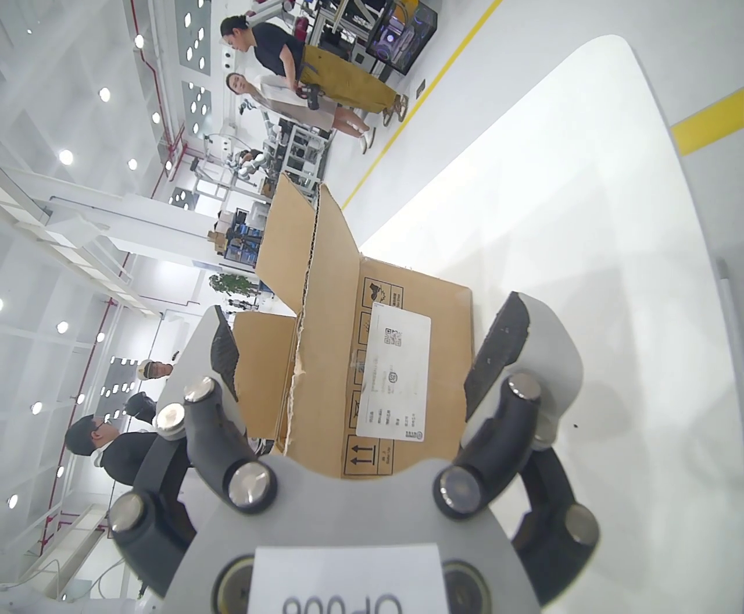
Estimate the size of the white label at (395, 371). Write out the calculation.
Real span ≈ 12.3 cm
Edges: (389, 438), (402, 310)
Span in the image = √((402 − 389)² + (438 − 310)²) = 129 px
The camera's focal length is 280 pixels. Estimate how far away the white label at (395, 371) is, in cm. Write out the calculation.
Depth = focal length × real span ÷ span in the image = 280 × 12.3 ÷ 129 = 26.7 cm
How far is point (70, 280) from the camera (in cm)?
493.7
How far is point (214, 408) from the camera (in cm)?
7.5
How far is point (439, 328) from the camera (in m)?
0.30
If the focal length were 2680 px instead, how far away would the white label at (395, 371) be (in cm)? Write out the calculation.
Depth = focal length × real span ÷ span in the image = 2680 × 12.3 ÷ 129 = 255.5 cm
